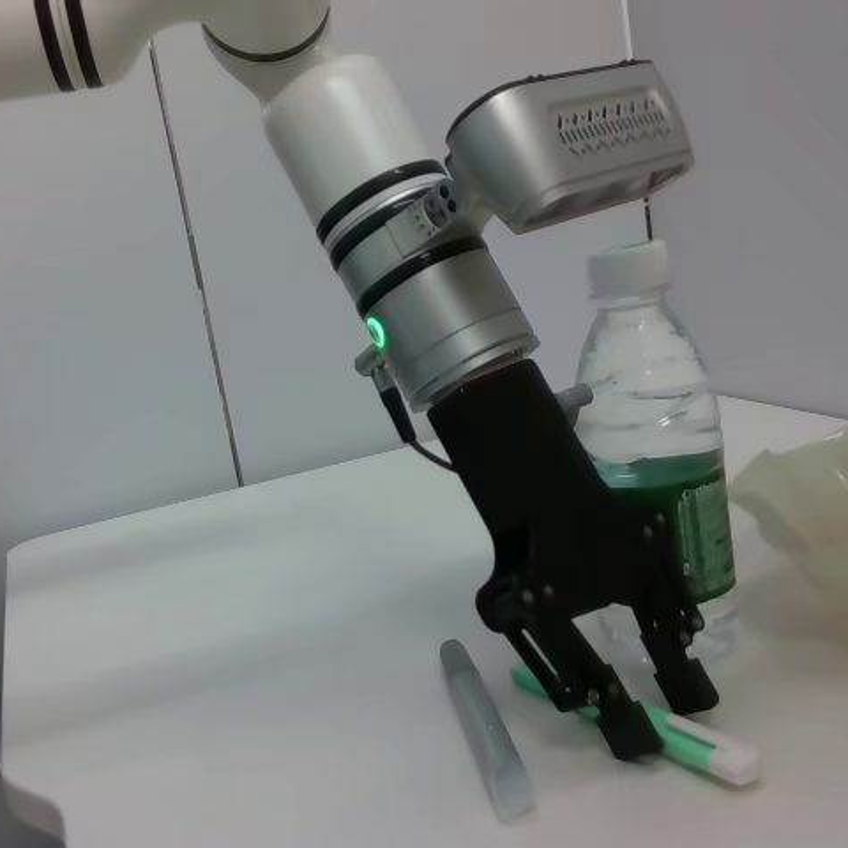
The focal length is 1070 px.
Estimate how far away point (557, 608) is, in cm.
38.3
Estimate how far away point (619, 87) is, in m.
0.36
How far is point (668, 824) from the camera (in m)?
0.36
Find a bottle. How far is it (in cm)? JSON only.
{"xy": [651, 431], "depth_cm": 44.4}
